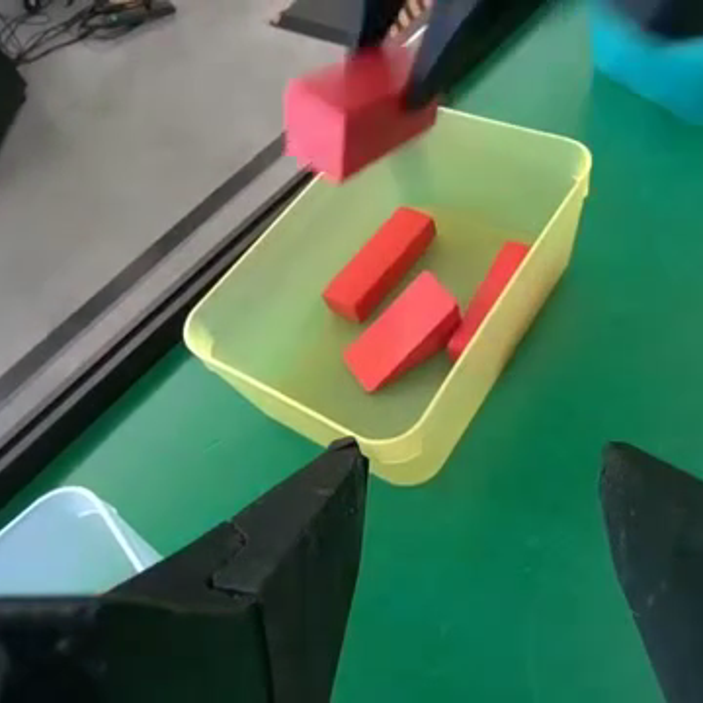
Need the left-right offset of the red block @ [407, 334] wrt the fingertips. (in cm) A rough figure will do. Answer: 2 centimeters to the left
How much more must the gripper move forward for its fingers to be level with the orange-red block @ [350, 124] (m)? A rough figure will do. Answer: 0.14 meters
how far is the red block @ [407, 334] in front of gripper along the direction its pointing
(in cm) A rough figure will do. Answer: 21 centimeters
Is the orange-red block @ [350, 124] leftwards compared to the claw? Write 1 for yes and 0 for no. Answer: 1
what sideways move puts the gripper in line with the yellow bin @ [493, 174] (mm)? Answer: 25 millimeters to the right
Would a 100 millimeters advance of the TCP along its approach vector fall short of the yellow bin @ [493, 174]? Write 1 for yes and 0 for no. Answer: 1
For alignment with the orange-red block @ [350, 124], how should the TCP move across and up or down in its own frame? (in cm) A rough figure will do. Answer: 4 centimeters to the left, 6 centimeters up
